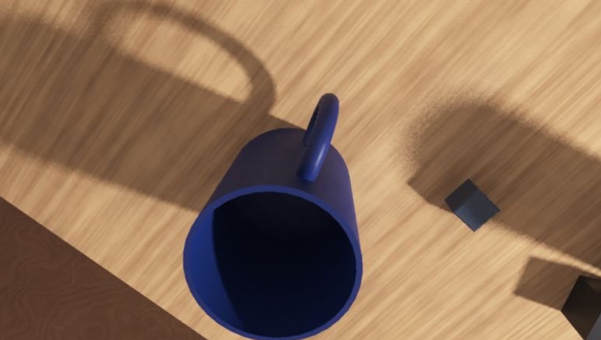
**Give me the depth of the mug located at (279, 238). A rough figure will do.**
31 cm

**Give me the depth of the cube located at (471, 205). A rough figure will do.**
28 cm

**Give me the depth of point (393, 234). A rough figure will do.**
31 cm

**Give me the depth of point (510, 219). A rough figure will do.**
30 cm

**Give me the depth of point (335, 221). A rough figure will do.**
30 cm

**Give me the depth of point (192, 1). A rough figure will do.**
27 cm

